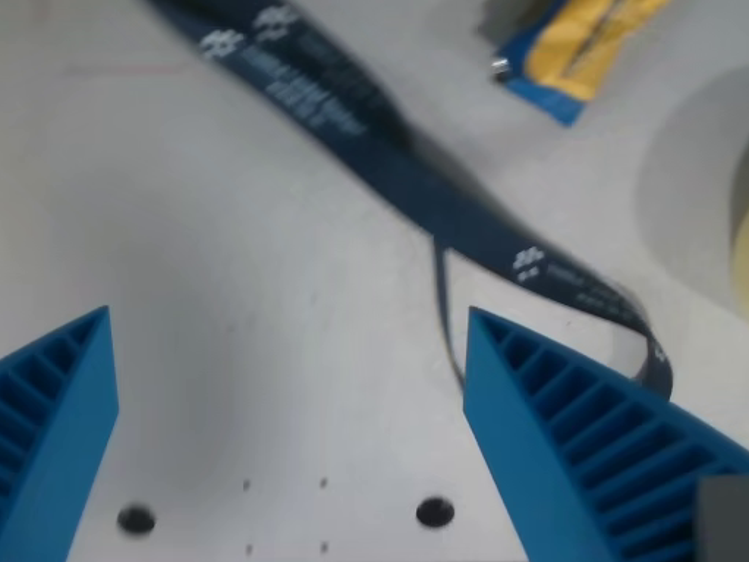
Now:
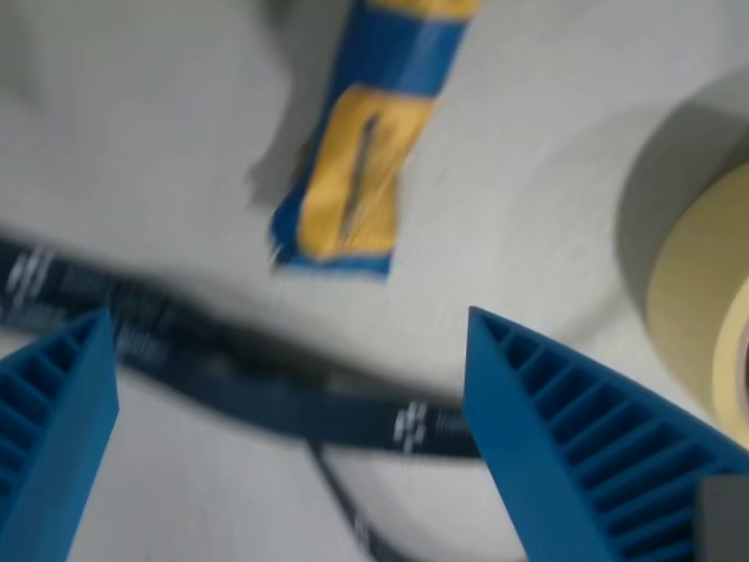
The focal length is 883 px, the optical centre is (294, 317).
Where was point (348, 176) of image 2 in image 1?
[592, 22]
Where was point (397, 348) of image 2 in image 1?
[535, 199]
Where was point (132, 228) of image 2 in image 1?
[371, 15]
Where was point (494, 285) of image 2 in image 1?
[633, 171]
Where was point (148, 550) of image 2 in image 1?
[258, 309]
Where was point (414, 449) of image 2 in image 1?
[524, 282]
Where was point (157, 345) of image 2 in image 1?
[354, 124]
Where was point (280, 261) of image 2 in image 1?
[499, 80]
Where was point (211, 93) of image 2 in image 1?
out of view
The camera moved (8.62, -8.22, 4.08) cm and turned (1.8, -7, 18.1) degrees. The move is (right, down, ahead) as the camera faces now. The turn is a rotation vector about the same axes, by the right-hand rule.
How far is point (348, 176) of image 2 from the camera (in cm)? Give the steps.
Same point in image 1: (592, 22)
Lens distortion: small
With the camera's turn undone = (592, 22) rotated by (-1.8, 7, -18.1) degrees = (604, -57)
Parallax in x = 604 − 348 = 256 px
Pixels from centre = 604 − 294 = 310 px
Depth = (focal length × move right − pixels from centre × move ahead) / parallax = (883 × 8.62 − 310 × 4.08) / 256 = (7611.46 − 1264.8) / 256 = 6346.66 / 256 = 24.8 cm
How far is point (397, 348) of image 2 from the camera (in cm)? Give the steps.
Same point in image 1: (535, 199)
Lens distortion: small
With the camera's turn undone = (535, 199) rotated by (-1.8, 7, -18.1) degrees = (605, 134)
Parallax in y = 134 − 348 = -214 px
Pixels from centre = 134 − 317 = -183 px
Depth = (focal length × move down − pixels from centre × move ahead) / parallax = (883 × (-8.22) − (-183) × 4.08) / (-214) = (-7258.26 − (-746.64)) / (-214) = -6511.62 / (-214) = 30.4 cm
